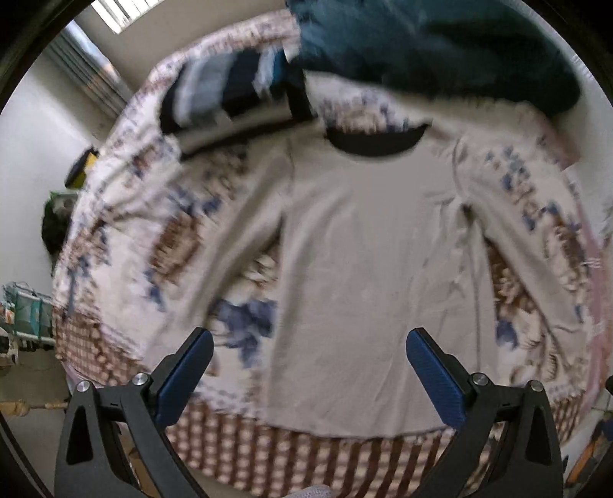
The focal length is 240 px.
Does point (x=488, y=271) lie farther from the camera than point (x=391, y=104)?
No

Which one is more in the foreground, point (x=299, y=375) or point (x=162, y=102)?
The closer one is point (x=299, y=375).

If I'm looking through this camera, how far away is point (x=480, y=114) (centimeters)? Roughly is fine.
Around 34 cm.

What distance is point (x=400, y=204) from the camera at (centimeters)? Roughly is fine.
Depth: 33 cm.

I'd like the distance from the camera to point (x=478, y=121). (Unit: centimeters) Roughly is fine.
Looks like 33 cm.

Distance, point (x=488, y=271) to point (x=391, y=104) (centimeters)? Roughly is fine.
My estimate is 36 cm.

